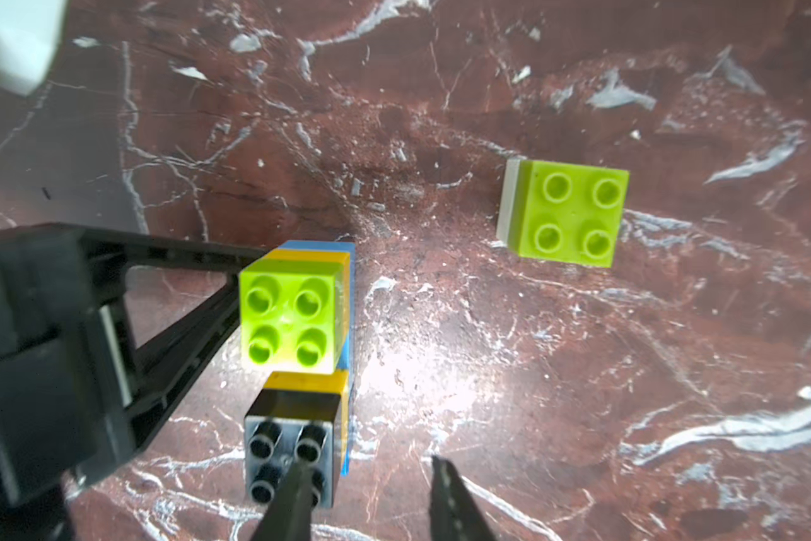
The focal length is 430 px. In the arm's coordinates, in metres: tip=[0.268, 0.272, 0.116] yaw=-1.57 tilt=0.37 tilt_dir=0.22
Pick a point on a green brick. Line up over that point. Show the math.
Green brick: pixel (565, 215)
Going straight down, the gripper lands at: (391, 330)
Gap right in the picture ~ 0.061 m
Gap up in the picture ~ 0.053 m
Picture right, in the arm's axes = (cos(yaw), sin(yaw)) = (cos(-1.57), sin(-1.57)) = (0.001, -1.000)
Picture up, in the arm's axes = (-sin(yaw), cos(yaw)) = (1.000, 0.001)
Move = gap right * picture right + gap up * picture up = 0.061 * (0.001, -1.000) + 0.053 * (1.000, 0.001) = (0.053, -0.061) m
New position = tip + move = (0.268, 0.272) + (0.053, -0.061) = (0.321, 0.211) m
Length of the move = sqrt(0.053**2 + (-0.061)**2) = 0.081 m
Lined up already (within 0.02 m)? 0.081 >= 0.02, so no
